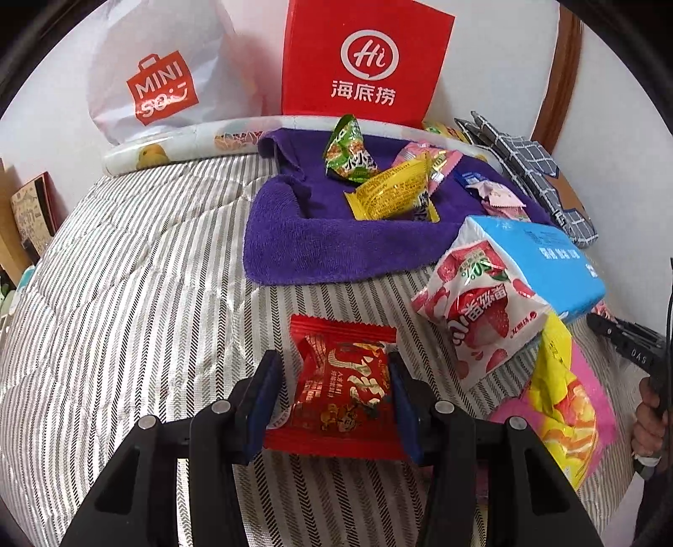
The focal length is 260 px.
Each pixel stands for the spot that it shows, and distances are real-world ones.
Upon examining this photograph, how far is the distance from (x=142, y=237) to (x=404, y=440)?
232mm

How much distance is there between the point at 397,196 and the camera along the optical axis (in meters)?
0.175

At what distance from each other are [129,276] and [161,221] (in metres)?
0.066

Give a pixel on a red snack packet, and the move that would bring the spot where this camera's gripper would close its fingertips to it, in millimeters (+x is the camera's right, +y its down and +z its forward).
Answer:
(341, 391), offset (4, 6, -30)

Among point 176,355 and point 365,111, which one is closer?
point 176,355

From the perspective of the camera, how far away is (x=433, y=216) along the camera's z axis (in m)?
0.217

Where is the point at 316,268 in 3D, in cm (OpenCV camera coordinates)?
(-0.9, -1.4, 15.4)

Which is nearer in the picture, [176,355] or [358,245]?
[176,355]

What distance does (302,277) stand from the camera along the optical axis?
15.6 cm

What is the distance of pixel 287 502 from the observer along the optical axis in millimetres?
81

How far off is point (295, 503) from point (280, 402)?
4.9 centimetres

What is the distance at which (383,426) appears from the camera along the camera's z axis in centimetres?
9.3

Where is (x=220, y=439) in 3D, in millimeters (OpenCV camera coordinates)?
(-33, 43, 62)

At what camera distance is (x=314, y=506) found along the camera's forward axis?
8.1 cm

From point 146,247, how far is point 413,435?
0.215 metres

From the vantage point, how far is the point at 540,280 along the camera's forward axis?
0.356ft

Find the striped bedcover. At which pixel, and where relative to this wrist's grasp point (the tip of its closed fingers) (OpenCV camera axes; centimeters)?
(139,286), offset (-13.1, -3.9, 1.0)

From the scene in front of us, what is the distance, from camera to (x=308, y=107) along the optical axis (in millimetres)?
300

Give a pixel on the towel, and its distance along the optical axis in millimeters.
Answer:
[320,248], 147 millimeters

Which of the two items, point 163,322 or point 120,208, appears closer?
point 163,322
